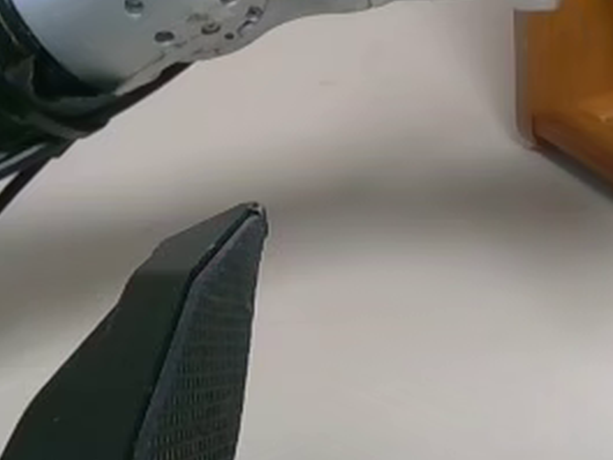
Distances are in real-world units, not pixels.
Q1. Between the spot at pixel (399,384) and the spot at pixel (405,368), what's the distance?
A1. 0.8 centimeters

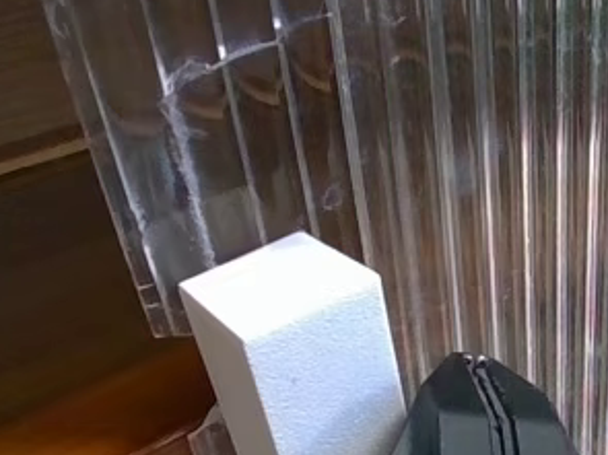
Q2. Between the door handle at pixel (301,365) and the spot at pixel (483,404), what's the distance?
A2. 2.2 centimeters

